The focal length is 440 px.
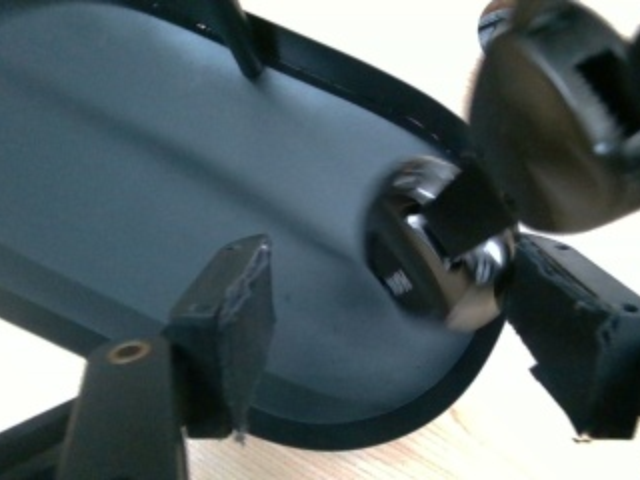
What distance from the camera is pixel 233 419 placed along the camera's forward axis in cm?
7.9

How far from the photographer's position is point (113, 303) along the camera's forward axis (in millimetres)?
204

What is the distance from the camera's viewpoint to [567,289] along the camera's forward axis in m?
0.078

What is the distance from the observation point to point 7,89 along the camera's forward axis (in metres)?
0.219

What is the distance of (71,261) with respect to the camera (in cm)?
20.7

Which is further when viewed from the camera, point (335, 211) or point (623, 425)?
point (335, 211)

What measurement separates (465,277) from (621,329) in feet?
0.141

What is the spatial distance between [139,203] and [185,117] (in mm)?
46

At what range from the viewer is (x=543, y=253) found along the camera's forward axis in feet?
0.296

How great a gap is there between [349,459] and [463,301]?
11.3cm

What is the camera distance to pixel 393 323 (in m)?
0.195

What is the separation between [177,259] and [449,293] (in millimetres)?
136

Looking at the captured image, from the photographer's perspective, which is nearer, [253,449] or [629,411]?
[629,411]

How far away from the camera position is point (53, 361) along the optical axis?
0.664ft

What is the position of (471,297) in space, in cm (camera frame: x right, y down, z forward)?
(4.0, 1.5, 11.2)

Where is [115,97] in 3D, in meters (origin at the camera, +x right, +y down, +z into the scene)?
(-0.097, -0.069, 0.216)

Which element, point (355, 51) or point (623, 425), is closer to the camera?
point (623, 425)

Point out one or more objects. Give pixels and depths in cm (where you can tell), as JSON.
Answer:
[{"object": "tray", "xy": [113, 151], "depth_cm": 21.3}, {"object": "black strap", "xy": [433, 249]}]
